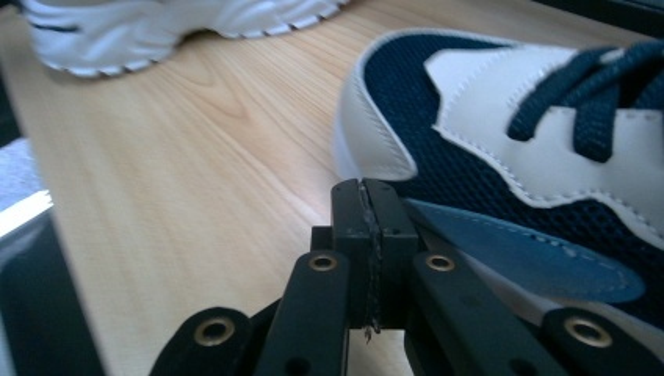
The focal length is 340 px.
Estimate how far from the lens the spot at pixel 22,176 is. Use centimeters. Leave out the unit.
17.5
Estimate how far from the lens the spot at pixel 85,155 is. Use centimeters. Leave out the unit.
17.8
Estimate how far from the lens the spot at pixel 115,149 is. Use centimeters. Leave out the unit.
17.7
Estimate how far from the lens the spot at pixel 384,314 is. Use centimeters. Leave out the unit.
7.7
